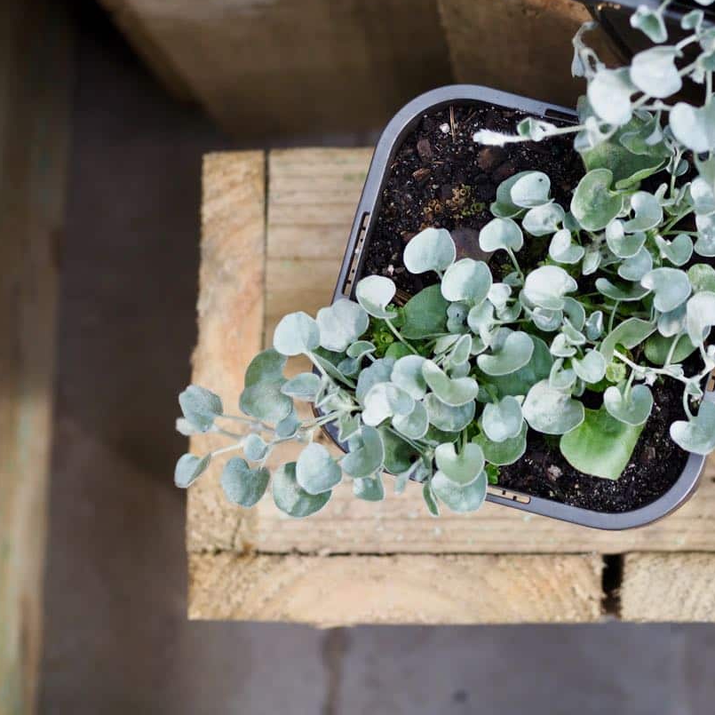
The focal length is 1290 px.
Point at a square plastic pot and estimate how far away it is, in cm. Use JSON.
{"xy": [357, 266], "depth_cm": 43.7}
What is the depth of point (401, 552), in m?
0.503
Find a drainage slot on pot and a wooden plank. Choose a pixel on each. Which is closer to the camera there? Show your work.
Drainage slot on pot: at (355, 256), depth ≈ 43.7 cm
Wooden plank: at (398, 587), depth ≈ 50.2 cm
Depths: 43.7 < 50.2
Closer: drainage slot on pot
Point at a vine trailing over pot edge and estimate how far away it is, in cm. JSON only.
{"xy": [504, 346], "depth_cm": 41.0}
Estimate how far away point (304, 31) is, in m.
0.660
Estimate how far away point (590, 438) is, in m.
0.415
